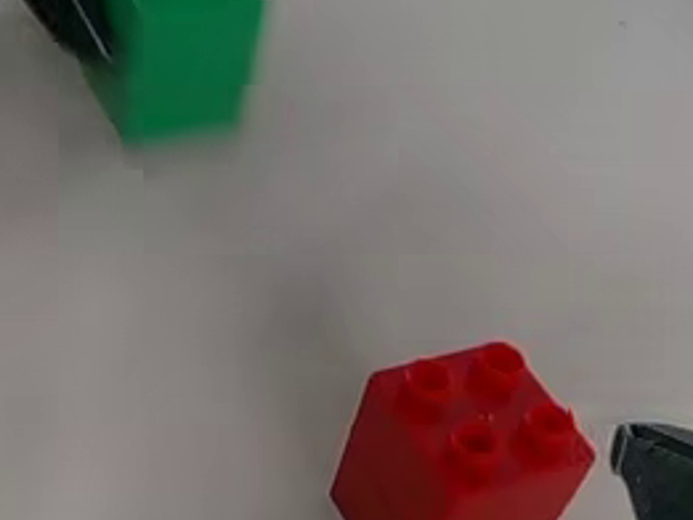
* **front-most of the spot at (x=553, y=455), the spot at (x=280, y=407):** the spot at (x=553, y=455)
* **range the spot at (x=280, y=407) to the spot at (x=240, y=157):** 9.1 cm
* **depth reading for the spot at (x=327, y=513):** 21.7 cm
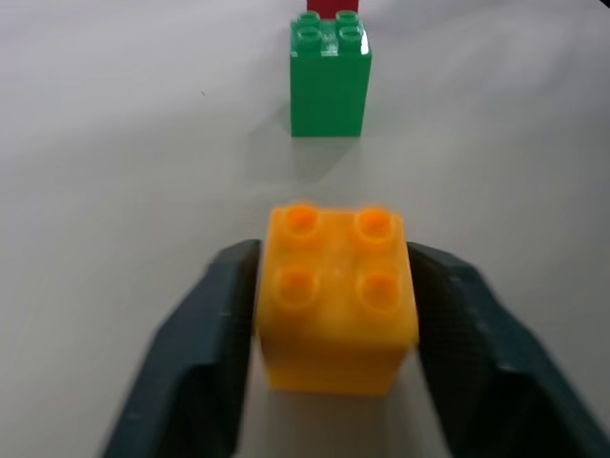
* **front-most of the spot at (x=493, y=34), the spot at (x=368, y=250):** the spot at (x=368, y=250)
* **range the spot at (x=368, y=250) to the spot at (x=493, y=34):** 20.8 cm
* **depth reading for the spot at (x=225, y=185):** 14.4 cm
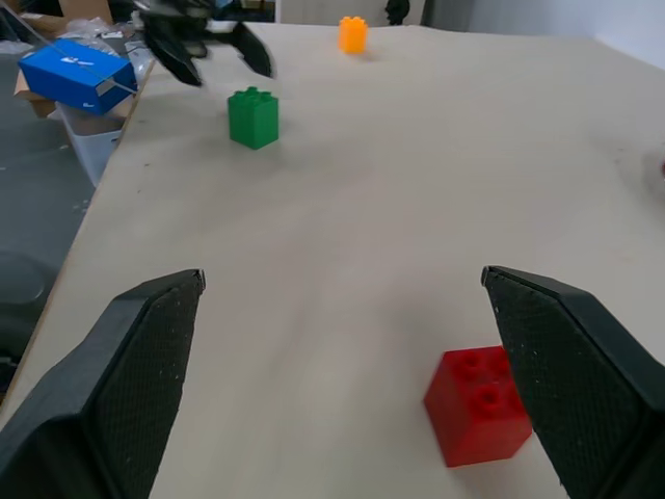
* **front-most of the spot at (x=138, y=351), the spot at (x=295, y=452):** the spot at (x=138, y=351)
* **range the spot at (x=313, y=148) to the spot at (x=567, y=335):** 31.1 cm
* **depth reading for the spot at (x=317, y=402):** 18.5 cm
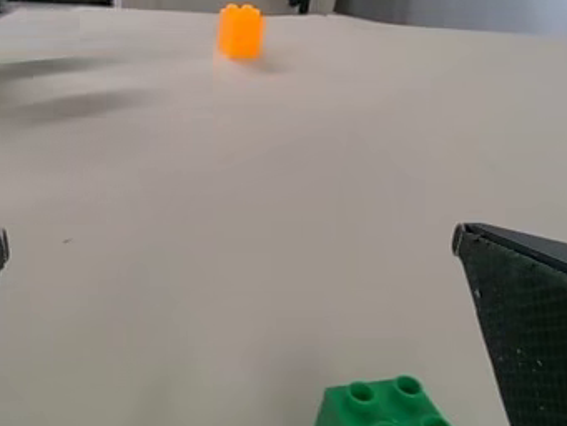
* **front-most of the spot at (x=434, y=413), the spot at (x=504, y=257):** the spot at (x=504, y=257)
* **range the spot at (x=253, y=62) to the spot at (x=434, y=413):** 42.5 cm
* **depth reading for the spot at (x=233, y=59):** 57.6 cm
